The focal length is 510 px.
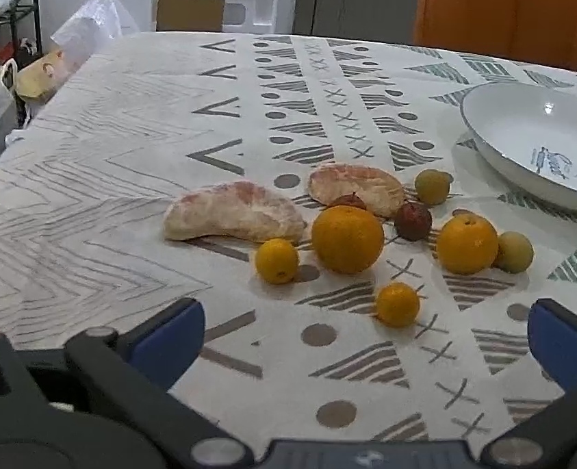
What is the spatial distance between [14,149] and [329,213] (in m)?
0.272

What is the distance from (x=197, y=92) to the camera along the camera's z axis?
472 millimetres

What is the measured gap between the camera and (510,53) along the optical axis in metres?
0.874

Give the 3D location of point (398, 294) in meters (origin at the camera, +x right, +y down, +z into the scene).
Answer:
(0.059, 0.033, 0.271)

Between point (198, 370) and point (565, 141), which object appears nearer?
point (198, 370)

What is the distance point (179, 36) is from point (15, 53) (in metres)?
1.368

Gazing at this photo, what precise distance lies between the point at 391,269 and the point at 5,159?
310 millimetres

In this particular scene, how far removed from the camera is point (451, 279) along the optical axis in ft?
1.001

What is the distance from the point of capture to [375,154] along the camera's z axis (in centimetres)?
39.6

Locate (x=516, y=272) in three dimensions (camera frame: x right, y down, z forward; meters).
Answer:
(0.148, 0.027, 0.309)

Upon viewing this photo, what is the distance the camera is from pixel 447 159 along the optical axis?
1.335 feet

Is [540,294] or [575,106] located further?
[575,106]

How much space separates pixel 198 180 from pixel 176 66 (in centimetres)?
22.2

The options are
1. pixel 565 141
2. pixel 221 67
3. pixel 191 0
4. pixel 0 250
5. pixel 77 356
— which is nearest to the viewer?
pixel 77 356

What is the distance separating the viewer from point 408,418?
0.746 feet

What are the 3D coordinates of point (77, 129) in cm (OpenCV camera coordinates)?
(-18.2, -8.4, 40.3)

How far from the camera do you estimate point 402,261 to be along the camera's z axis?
31.7 cm

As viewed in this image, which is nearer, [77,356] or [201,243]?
[77,356]

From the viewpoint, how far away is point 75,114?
0.423m

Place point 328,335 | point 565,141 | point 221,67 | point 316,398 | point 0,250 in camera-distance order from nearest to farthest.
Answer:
point 316,398
point 328,335
point 0,250
point 565,141
point 221,67

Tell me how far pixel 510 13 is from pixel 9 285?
0.931 meters

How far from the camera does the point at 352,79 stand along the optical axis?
515mm

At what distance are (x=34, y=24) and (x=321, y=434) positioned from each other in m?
1.969
